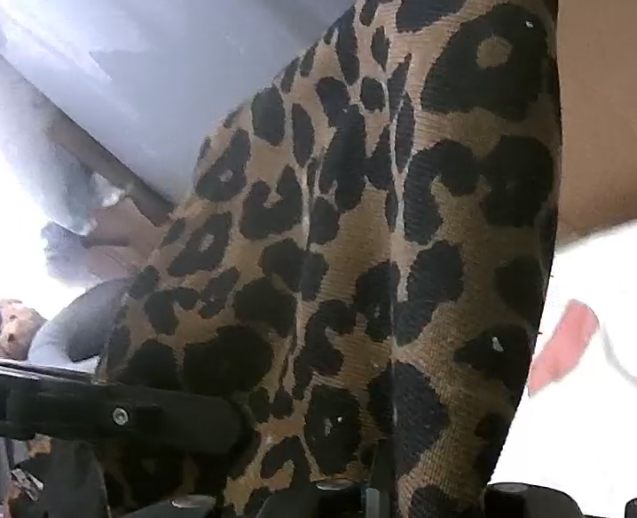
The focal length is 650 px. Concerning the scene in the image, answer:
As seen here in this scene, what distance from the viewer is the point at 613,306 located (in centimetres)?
41.6

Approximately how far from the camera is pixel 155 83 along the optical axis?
0.732 metres

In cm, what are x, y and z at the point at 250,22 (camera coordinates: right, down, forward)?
(-7.4, -23.7, 63.0)

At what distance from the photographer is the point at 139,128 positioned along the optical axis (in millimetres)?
800

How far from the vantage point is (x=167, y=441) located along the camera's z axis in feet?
0.630

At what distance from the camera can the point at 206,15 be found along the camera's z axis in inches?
25.16

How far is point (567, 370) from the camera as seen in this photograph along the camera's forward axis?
418mm

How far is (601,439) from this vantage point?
1.180ft

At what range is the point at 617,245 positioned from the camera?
0.443 metres

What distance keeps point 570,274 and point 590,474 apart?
17.2cm

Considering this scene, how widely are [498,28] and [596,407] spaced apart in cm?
35.3

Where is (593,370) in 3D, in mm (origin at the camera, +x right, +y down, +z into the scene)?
(180, 73, 398)

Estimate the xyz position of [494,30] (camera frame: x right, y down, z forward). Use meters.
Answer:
(0.024, -0.032, 0.085)

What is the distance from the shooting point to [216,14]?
63.5cm
